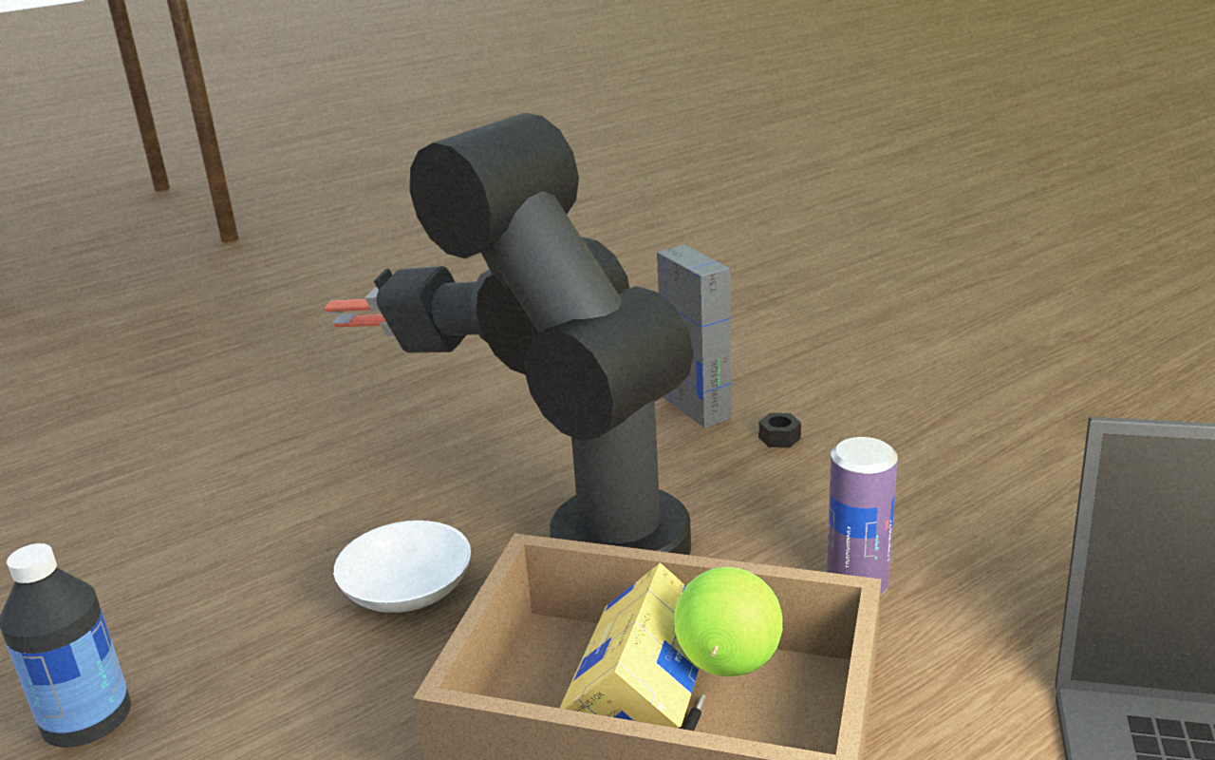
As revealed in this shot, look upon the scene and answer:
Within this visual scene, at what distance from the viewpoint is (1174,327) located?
1395mm

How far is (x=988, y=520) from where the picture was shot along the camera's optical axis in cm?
106.2

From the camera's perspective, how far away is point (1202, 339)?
1.361 metres

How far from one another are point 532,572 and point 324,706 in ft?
0.637

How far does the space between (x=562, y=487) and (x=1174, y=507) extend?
573mm

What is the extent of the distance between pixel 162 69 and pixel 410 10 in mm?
953

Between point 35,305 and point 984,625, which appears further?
point 35,305

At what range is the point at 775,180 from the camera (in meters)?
1.994

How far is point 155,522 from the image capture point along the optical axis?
1141 millimetres

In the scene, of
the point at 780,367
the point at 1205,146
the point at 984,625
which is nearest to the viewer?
the point at 984,625

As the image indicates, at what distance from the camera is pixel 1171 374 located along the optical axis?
1.289 m

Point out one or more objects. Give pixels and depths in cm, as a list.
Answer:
- can (862, 508): 92.3 cm
- bowl (402, 565): 104.5 cm

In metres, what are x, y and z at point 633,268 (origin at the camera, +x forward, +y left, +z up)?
(1.670, -0.038, 0.163)

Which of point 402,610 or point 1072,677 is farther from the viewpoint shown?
point 402,610

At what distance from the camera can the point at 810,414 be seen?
125.7 cm

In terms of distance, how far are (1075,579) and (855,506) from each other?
6.96 inches

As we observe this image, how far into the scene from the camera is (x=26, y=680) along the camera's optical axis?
0.844m

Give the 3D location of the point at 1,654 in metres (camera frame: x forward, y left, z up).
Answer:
(0.974, 0.517, -0.233)
